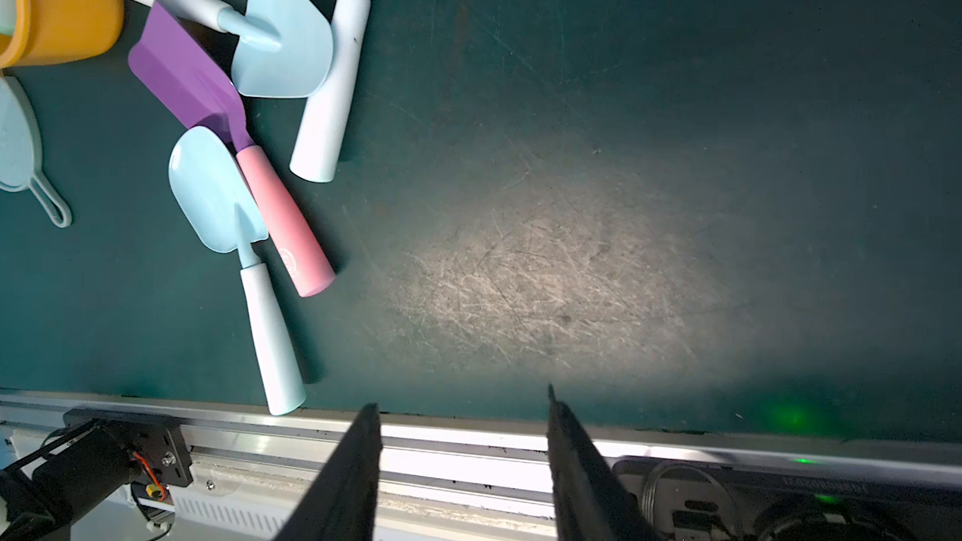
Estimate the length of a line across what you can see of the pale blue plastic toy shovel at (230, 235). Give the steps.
True span ≈ 20.0 cm
Edge pixels: (186, 133), (303, 400)
Span in pixels = √((303 - 186)² + (400 - 133)²) = 292 px
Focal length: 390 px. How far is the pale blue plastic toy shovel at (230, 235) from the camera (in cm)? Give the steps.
Depth = focal length × true span / span in pixels = 390 × 20.0 / 292 = 26.7 cm
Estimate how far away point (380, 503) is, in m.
0.31
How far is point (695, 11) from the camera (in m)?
0.17
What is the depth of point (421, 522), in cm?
30.0
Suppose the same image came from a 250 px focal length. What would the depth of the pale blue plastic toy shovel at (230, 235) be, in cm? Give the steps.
Depth = focal length × true span / span in pixels = 250 × 20.0 / 292 = 17.1 cm
